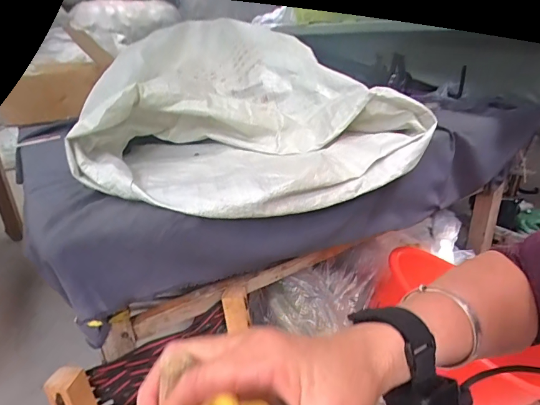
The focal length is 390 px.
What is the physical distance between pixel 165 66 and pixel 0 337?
0.755 meters

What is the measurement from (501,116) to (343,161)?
46.2 cm

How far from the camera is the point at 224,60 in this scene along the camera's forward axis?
81.6 cm

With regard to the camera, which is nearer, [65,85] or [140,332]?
[140,332]

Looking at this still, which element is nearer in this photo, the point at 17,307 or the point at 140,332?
the point at 140,332

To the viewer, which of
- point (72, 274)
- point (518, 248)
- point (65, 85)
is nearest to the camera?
point (518, 248)

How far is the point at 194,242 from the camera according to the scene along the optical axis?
48.1 cm

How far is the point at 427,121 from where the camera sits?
0.612 meters

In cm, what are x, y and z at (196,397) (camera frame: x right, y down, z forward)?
(-3.5, 9.3, 18.4)

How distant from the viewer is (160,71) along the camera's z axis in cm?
82.3

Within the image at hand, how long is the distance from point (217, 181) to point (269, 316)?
0.246 meters

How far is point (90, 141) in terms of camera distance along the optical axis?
51.7cm

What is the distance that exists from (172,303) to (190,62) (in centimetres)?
56.5

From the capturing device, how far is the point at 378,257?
837 millimetres

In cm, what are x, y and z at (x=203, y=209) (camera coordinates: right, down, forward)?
(-8.0, 0.9, 46.5)

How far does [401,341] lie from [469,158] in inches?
24.86

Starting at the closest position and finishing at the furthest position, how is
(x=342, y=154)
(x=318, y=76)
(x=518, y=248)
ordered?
1. (x=518, y=248)
2. (x=342, y=154)
3. (x=318, y=76)

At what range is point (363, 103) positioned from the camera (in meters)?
0.603

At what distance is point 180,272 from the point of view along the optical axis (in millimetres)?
488

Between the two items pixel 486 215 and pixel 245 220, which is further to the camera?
pixel 486 215

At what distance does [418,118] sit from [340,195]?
19.5 cm

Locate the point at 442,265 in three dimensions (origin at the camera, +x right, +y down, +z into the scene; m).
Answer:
(0.379, 0.138, 0.853)

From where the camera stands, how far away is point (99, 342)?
0.491m
